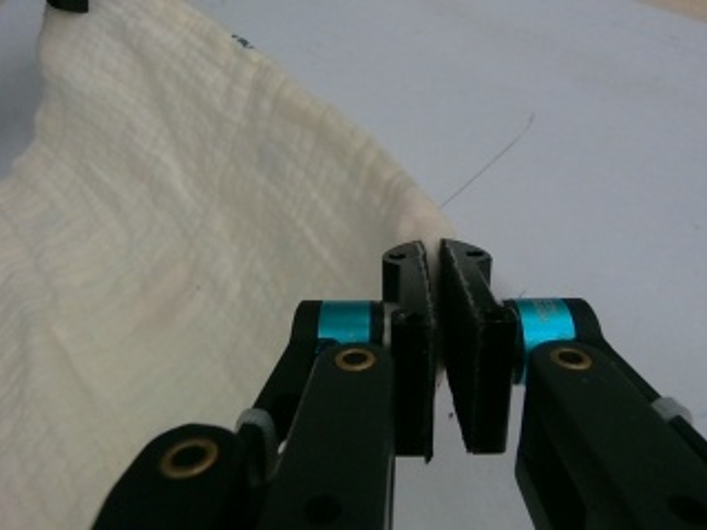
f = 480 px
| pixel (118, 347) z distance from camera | 20.9 cm |
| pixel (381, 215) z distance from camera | 16.9 cm |
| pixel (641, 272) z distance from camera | 17.6 cm |
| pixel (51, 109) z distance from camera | 28.9 cm |
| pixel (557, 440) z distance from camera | 6.2 cm |
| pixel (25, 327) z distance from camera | 22.7 cm |
